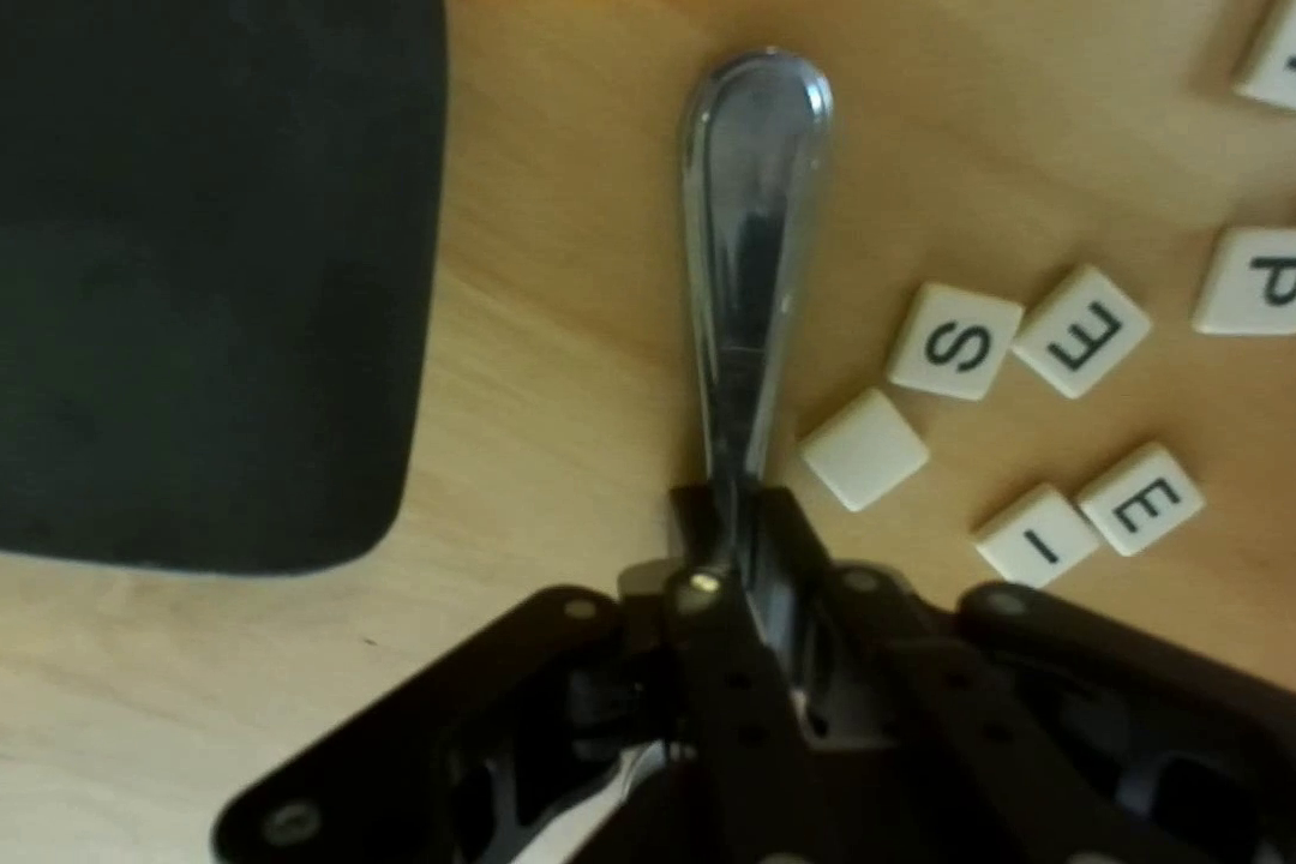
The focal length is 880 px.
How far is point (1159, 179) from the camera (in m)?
0.15
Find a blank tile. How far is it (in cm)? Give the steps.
Pixel: (864, 451)
Edge pixels: (826, 483), (904, 419)
Apparent size = √((904 - 826)² + (483 - 419)²) = 101 px
True size ≈ 1.8 cm
Distance = focal length × true size / apparent size = 880 × 1.8 / 101 = 15.7 cm
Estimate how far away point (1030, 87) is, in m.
0.14
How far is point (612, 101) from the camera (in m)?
0.14
